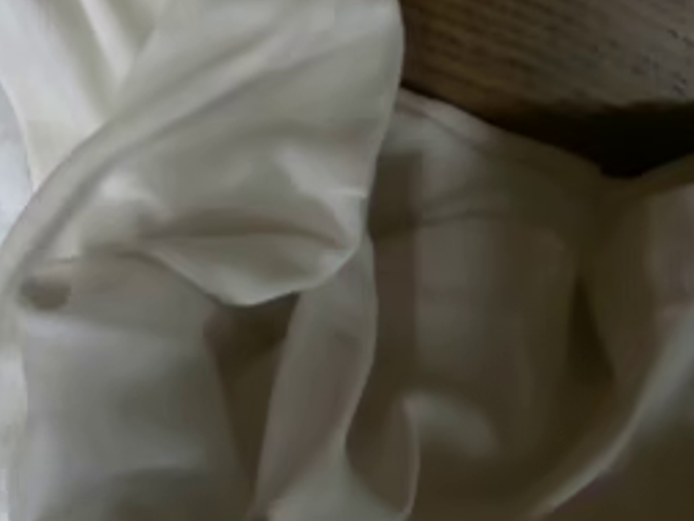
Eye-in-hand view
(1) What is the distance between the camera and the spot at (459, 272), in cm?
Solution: Close to 18.0 cm.
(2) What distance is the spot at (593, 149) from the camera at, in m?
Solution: Somewhere near 0.185 m.
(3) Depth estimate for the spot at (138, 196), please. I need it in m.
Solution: Depth: 0.138 m.
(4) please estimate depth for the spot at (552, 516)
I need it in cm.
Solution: Roughly 19.9 cm.
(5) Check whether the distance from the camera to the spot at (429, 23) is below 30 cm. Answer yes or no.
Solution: yes
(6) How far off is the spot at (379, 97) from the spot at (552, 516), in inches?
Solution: My estimate is 4.2 in.
